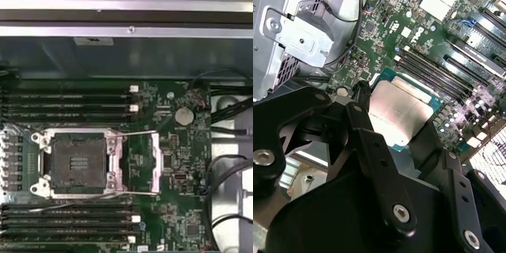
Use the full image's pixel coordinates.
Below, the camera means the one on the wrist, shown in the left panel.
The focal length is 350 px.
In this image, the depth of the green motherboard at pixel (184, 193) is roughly 38 cm.
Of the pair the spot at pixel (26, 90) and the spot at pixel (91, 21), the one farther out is the spot at pixel (26, 90).
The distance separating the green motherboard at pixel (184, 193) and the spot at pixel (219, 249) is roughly 7 cm.
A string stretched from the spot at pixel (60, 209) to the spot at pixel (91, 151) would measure 7 cm.
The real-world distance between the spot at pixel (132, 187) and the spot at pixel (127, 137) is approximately 5 cm.
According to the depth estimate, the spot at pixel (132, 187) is 38 cm from the camera.
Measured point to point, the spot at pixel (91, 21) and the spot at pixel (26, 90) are 17 cm apart.
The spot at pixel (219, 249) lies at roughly 36 cm from the camera.
